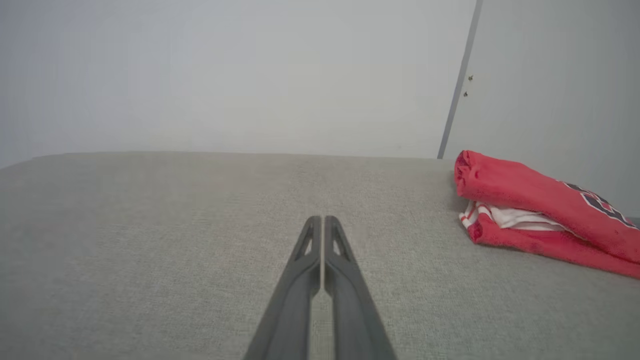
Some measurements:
Question: What's the distance to the garment at pixel column 540, row 215 from the camera position? Use cm. Roughly is fine. Format: JSON
Answer: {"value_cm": 25}

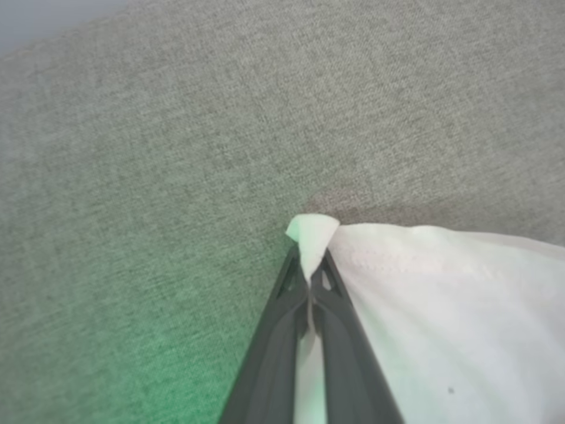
Question: What's the distance to the surface at column 99, row 244 from the camera position? Use cm. Roughly is fine. Format: JSON
Answer: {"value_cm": 12}

